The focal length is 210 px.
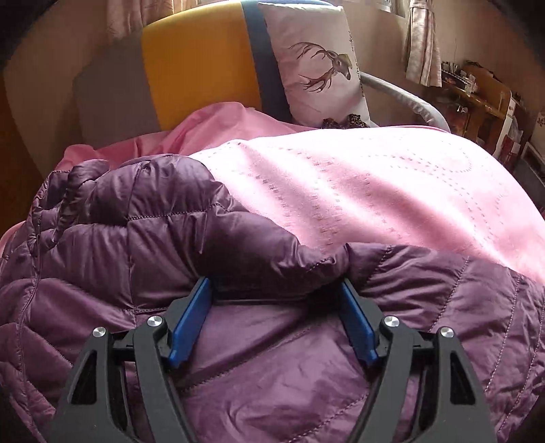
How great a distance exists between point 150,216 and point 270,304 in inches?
3.84

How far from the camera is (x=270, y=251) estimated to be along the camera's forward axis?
10.4 cm

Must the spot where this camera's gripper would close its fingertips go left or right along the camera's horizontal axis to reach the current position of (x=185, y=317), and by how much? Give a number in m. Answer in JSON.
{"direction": "left", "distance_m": 0.037}

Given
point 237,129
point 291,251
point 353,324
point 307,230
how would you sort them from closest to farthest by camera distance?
point 353,324 < point 291,251 < point 307,230 < point 237,129

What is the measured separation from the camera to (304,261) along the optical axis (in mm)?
100

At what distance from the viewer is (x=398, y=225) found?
11.9cm

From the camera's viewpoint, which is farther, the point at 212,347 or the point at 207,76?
the point at 207,76

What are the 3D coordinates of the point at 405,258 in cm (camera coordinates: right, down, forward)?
(7.4, 1.8, 9.9)

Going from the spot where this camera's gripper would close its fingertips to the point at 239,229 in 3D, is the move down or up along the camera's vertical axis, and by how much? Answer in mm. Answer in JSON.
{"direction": "up", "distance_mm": 35}

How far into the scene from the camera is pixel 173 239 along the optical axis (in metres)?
0.120

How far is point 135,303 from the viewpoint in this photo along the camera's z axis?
4.11 inches

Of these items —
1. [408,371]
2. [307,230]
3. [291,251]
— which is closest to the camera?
[408,371]

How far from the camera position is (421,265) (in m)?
0.093

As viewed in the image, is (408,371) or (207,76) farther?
(207,76)

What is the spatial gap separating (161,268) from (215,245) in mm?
39

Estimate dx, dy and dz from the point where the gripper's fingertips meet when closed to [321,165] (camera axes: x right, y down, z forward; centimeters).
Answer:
(3.8, -8.5, 3.0)

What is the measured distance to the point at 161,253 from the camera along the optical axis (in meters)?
0.116

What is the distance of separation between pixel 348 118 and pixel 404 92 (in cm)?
22.1

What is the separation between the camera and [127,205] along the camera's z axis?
0.128m

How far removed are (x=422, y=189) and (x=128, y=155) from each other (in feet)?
2.669

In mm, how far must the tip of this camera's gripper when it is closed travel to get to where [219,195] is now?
67

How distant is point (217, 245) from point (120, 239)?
0.250 feet

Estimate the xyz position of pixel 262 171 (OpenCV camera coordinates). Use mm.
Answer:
(-7, -44, 163)

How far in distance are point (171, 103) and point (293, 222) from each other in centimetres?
71.7

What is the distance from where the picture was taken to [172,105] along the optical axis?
22.96 inches

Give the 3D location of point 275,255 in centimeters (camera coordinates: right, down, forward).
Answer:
(0.2, 1.4, 10.3)

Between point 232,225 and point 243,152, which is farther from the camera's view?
point 243,152
